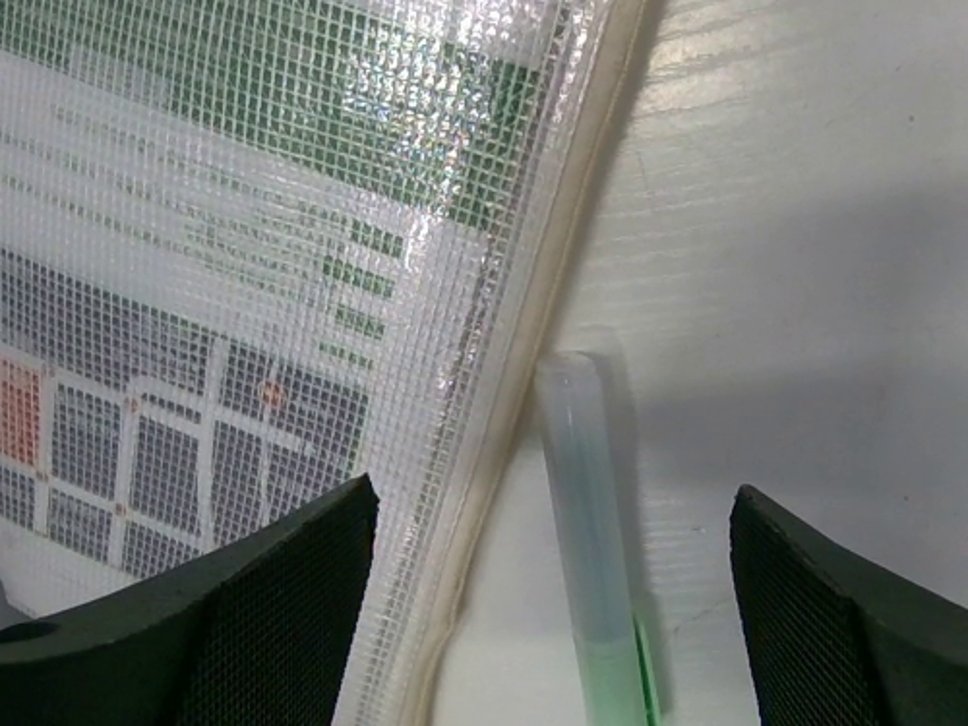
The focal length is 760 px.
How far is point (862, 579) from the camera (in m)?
0.095
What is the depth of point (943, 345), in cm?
17.5
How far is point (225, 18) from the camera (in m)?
0.173
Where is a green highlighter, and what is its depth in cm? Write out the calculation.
Pixel: (612, 657)
Endpoints: (564, 571), (626, 561)
Size in the image = √((626 - 564)² + (571 - 561)²) = 63 px
Actual size ≈ 1.6 cm
Distance = focal length · actual size / size in the image = 760 · 1.6 / 63 = 19.3 cm
